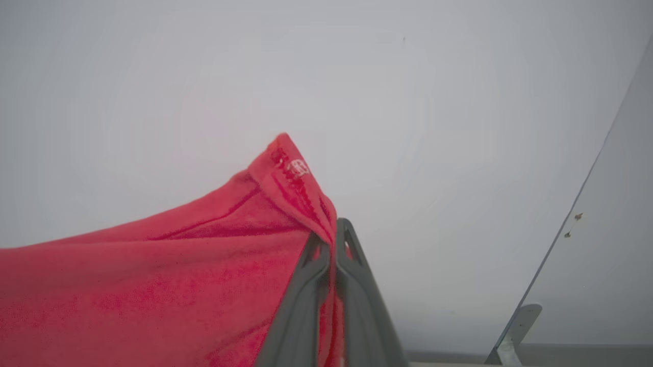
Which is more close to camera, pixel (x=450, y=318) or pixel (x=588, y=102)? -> Pixel (x=588, y=102)
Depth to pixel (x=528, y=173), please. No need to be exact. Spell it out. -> Thirty-two centimetres
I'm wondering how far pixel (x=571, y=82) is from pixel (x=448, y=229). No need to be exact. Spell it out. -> Twenty-four centimetres
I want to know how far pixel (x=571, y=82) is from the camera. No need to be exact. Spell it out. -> Twenty-nine centimetres
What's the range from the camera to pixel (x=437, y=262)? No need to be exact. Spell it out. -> Forty centimetres
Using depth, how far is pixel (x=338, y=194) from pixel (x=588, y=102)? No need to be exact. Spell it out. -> Thirty-three centimetres
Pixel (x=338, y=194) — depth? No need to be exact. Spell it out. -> Thirty-six centimetres
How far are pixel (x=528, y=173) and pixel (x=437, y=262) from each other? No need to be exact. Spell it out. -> Eighteen centimetres
